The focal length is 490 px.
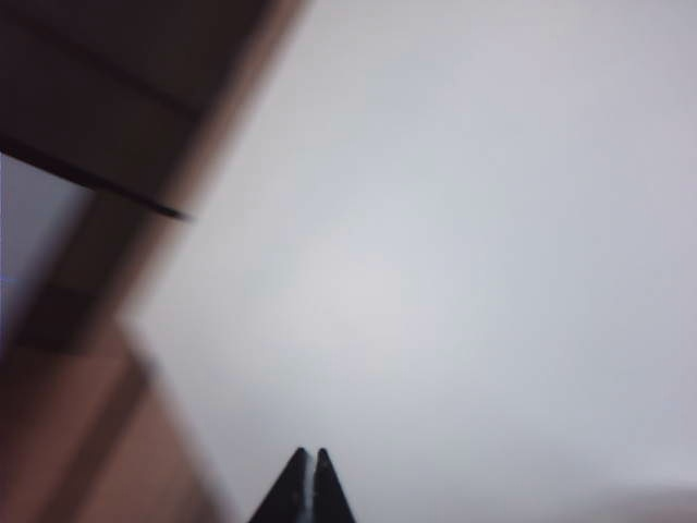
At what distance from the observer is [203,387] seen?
1.459 feet

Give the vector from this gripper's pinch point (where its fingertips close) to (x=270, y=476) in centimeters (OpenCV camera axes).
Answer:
(-5.0, 11.4, 25.2)

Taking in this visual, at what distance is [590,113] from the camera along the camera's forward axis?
0.874 feet

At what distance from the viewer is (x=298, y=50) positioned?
528 millimetres

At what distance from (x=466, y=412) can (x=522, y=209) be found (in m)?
0.115

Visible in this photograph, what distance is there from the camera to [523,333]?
255mm

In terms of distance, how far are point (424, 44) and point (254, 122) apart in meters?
0.233

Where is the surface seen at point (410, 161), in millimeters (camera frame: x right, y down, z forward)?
(40, -70, 354)

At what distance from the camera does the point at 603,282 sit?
0.771 ft

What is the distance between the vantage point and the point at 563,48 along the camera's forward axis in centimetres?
29.2

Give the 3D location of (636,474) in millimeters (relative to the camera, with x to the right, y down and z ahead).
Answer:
(115, 88, 203)

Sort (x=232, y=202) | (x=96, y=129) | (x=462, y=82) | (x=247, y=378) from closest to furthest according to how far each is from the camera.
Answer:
(x=462, y=82), (x=247, y=378), (x=232, y=202), (x=96, y=129)

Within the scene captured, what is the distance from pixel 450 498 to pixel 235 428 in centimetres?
19.9

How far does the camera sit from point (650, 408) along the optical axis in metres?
0.207

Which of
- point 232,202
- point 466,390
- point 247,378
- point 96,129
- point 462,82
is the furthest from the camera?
point 96,129

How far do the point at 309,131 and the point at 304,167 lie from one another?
0.126ft

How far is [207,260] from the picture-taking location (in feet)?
1.713

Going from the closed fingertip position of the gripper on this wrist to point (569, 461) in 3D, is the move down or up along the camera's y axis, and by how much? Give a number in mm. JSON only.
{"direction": "down", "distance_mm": 53}

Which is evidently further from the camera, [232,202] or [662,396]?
[232,202]

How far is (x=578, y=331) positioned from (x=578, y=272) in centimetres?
2.9

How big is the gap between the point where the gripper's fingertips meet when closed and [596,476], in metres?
0.171

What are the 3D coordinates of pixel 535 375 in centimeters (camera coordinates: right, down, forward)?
(8.9, 5.7, 24.4)

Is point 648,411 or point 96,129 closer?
point 648,411

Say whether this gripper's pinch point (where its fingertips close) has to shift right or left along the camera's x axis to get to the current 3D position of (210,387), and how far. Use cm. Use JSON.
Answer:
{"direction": "left", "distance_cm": 11.8}

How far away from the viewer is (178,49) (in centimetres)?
144.0

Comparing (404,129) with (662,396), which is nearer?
(662,396)

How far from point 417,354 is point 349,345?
5.9cm
